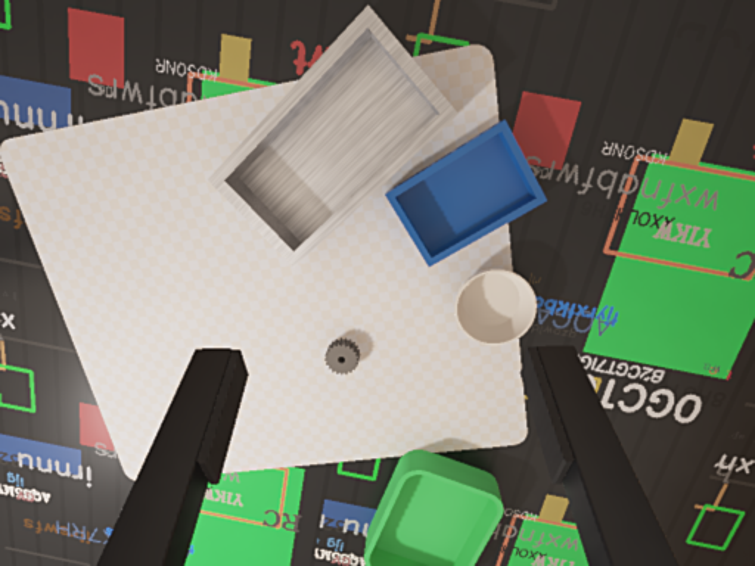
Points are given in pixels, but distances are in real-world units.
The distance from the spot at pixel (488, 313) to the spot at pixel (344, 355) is 11.7cm.
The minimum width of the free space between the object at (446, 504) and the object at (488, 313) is 11.8cm.
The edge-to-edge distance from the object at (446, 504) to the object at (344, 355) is 9.3cm.
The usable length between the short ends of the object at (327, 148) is 13.1cm.
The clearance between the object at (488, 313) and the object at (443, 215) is 2.2cm.
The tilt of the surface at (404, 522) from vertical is 90 degrees.
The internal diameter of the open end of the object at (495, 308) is 5.5cm.
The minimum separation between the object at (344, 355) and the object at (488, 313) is 8.2cm.
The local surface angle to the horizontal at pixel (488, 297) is 0 degrees.
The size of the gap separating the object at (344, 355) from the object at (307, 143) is 7.2cm.
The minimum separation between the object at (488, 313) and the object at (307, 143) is 9.1cm.
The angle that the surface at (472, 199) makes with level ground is 0 degrees.
